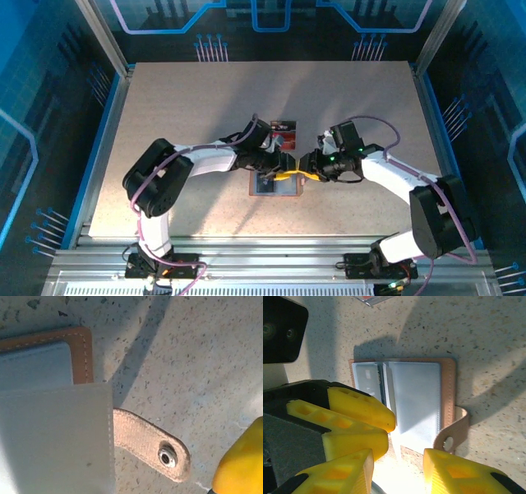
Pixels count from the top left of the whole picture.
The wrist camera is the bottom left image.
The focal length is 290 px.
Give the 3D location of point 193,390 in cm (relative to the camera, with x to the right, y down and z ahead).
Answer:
(4.6, -0.3, 21.3)

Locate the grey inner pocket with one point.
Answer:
(7,451)

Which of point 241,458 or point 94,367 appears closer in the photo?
point 241,458

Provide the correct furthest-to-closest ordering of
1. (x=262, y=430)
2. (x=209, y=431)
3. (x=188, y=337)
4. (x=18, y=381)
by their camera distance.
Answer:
(x=209, y=431), (x=188, y=337), (x=262, y=430), (x=18, y=381)

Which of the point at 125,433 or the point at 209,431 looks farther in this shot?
the point at 209,431

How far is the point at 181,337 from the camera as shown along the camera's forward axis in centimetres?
17.8

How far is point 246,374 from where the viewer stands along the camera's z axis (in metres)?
0.297

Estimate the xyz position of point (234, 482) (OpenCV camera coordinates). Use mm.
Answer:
(41, 35, 112)

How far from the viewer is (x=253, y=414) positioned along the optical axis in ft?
1.231

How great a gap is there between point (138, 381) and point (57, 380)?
5.8 centimetres

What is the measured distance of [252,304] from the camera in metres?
0.249

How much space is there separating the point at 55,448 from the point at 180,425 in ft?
0.396

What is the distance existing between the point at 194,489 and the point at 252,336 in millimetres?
162

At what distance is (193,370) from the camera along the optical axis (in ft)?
0.666

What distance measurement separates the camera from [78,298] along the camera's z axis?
113 millimetres

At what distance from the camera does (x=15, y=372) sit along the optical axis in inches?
3.82

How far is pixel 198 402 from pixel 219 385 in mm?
37

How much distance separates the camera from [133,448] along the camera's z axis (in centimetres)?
13.4
